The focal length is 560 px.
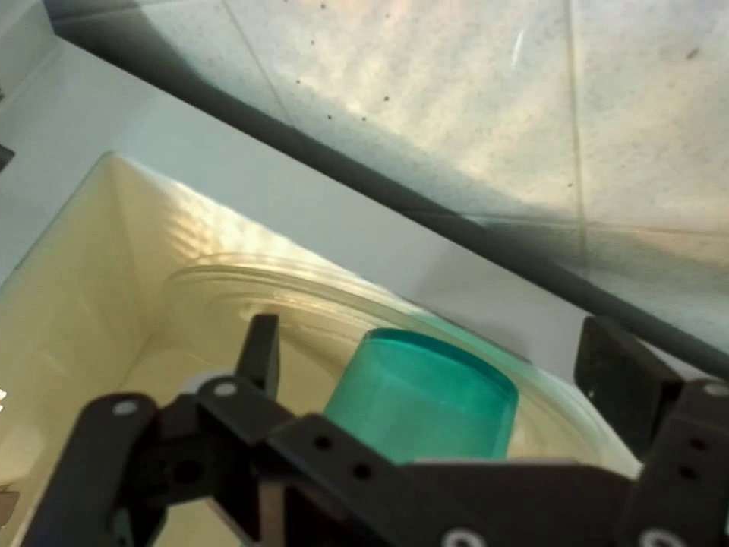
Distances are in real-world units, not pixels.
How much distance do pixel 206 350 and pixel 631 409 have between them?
297mm

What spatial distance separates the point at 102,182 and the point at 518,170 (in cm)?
15.0

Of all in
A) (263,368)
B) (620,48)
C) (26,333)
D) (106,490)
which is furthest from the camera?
(26,333)

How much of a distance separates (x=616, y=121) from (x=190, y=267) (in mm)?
188

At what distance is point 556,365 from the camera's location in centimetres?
21.2

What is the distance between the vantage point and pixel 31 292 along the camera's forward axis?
185mm

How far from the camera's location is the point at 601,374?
15.1cm

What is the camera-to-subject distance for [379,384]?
20.3 cm

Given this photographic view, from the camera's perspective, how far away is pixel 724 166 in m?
0.17

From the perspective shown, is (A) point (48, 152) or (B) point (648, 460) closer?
(B) point (648, 460)

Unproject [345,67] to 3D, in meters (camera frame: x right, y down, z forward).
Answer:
(-0.007, -0.070, 0.189)

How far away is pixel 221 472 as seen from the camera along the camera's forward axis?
0.12 metres

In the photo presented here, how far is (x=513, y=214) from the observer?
22.0cm

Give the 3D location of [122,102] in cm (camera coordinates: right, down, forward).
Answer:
(-8.9, -6.3, 20.0)

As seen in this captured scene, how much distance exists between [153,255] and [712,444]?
235 millimetres

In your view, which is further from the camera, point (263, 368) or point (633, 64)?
point (633, 64)

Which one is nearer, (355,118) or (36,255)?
(36,255)

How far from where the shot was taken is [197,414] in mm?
111

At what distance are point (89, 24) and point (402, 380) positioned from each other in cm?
18.8

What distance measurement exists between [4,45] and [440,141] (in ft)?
0.49

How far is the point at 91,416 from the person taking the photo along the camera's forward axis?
101mm

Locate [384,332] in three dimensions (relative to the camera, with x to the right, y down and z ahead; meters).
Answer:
(0.007, 0.023, 0.218)

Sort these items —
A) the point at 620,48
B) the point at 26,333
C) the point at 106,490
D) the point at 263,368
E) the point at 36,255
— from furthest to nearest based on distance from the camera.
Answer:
the point at 26,333, the point at 36,255, the point at 620,48, the point at 263,368, the point at 106,490
